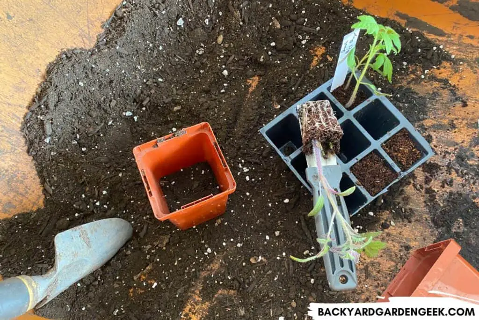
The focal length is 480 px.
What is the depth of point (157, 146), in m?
0.55
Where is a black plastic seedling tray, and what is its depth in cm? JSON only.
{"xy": [353, 141], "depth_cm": 58.3}
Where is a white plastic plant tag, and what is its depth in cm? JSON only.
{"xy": [343, 58], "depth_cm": 52.1}
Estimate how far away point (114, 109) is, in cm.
64.4
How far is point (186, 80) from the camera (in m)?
0.67
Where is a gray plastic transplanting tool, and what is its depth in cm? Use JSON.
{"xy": [323, 219], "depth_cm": 51.6}
